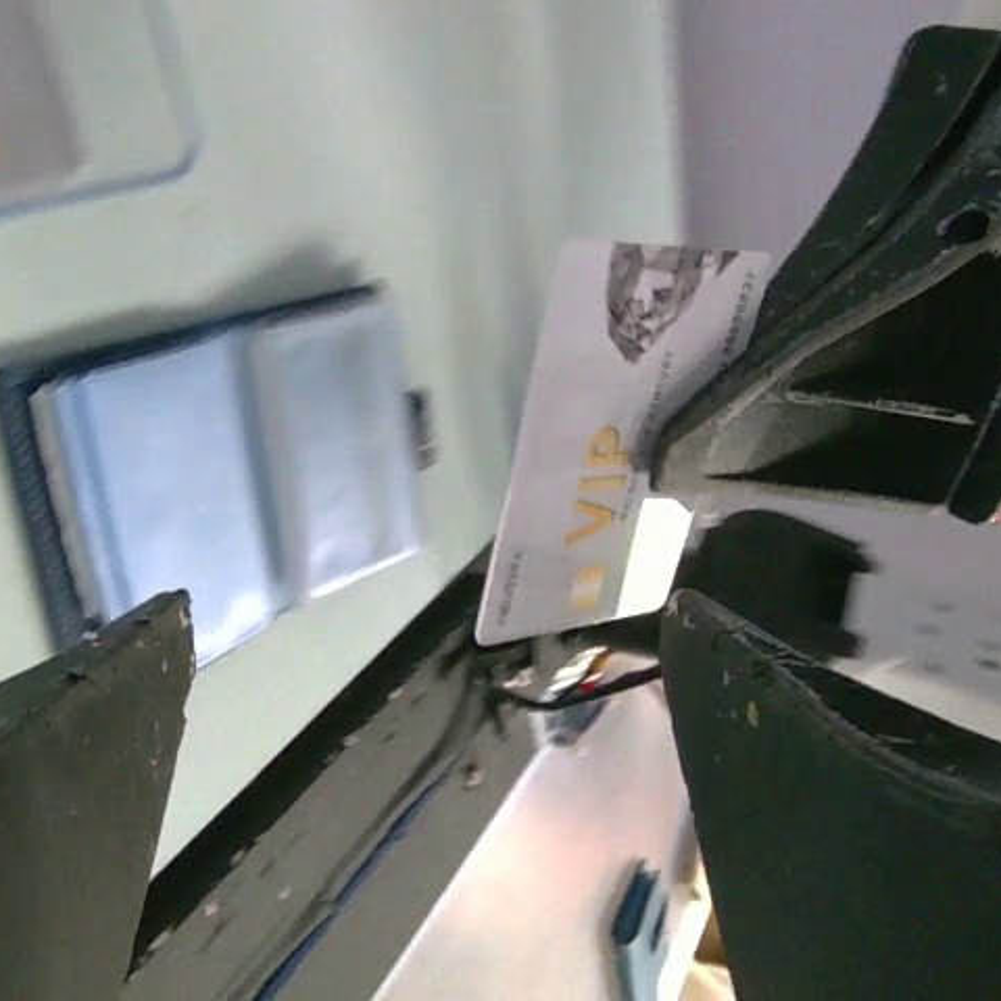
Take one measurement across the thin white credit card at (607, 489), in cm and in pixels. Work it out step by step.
True span ~ 8.4 cm
Endpoints: (573, 627), (668, 247)
Span in pixels = sqrt((668 - 573)**2 + (627 - 247)**2) = 392 px
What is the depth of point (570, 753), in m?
0.555
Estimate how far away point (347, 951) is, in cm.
36.4
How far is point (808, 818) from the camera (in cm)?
9.1
